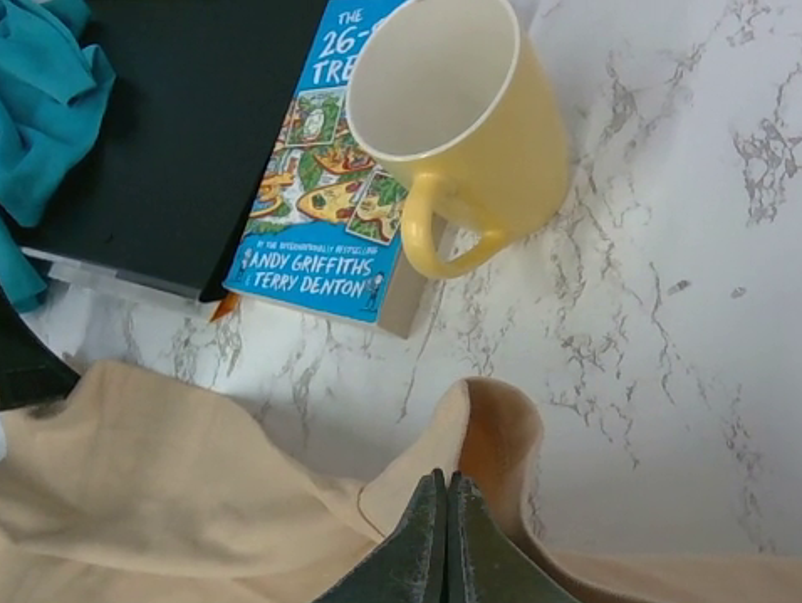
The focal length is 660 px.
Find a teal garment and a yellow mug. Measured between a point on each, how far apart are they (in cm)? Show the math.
Teal garment: pixel (15, 96), depth ≈ 51.5 cm
Yellow mug: pixel (452, 106), depth ≈ 31.5 cm
Offset in the image plane ≈ 36.2 cm
Depth offset = 51.5 − 31.5 = 20.0 cm
Distance = √(offset in the image plane² + depth offset²) = √(36.2² + 20.0²) = 41.4 cm
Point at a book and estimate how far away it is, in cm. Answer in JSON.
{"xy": [321, 252], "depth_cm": 37.5}
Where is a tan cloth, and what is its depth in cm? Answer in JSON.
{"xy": [146, 496], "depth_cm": 41.6}
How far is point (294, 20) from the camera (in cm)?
43.5
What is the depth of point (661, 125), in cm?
32.6
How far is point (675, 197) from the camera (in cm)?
31.6
